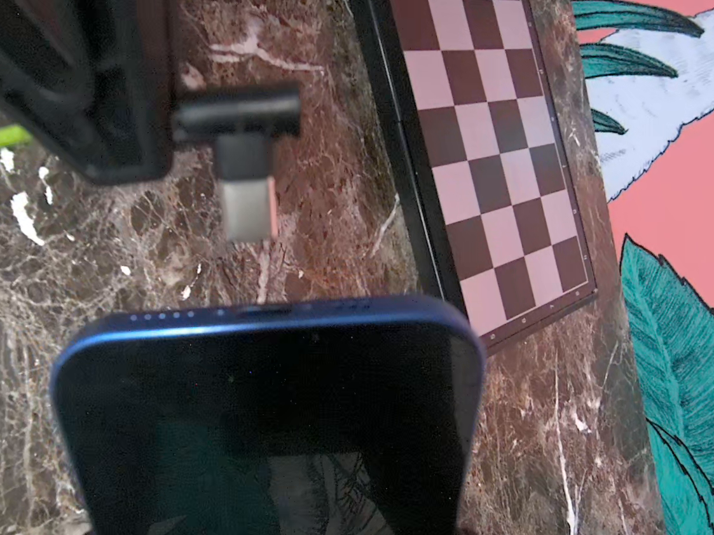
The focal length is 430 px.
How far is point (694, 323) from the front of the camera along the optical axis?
445 millimetres

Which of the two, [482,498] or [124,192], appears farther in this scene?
[482,498]

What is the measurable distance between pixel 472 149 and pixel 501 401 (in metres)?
0.161

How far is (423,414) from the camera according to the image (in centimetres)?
7.1

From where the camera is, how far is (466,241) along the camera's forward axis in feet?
0.898

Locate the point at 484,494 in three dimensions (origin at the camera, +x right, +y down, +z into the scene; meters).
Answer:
(0.082, 0.143, 0.296)

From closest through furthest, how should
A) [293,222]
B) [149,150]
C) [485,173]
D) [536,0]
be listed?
[149,150] → [293,222] → [485,173] → [536,0]

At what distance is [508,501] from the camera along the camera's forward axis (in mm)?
311

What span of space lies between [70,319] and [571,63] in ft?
1.471

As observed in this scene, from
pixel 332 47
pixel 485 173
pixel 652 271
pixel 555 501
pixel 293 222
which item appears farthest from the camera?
pixel 652 271

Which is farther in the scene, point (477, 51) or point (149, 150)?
point (477, 51)

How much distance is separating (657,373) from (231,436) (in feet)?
1.666

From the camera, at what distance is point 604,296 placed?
42.0cm

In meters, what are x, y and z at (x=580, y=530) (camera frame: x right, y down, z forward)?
(0.169, 0.192, 0.356)

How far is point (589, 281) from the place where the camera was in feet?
1.143

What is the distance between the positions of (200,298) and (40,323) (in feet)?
0.227

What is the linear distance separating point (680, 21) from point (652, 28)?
18mm

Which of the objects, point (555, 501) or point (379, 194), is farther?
point (555, 501)

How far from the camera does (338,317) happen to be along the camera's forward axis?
6.3cm

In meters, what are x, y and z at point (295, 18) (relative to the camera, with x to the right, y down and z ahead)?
(-0.038, -0.132, 0.256)

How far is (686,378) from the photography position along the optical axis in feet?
1.480

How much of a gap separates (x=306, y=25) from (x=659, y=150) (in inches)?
13.89

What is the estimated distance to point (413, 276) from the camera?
0.285 metres
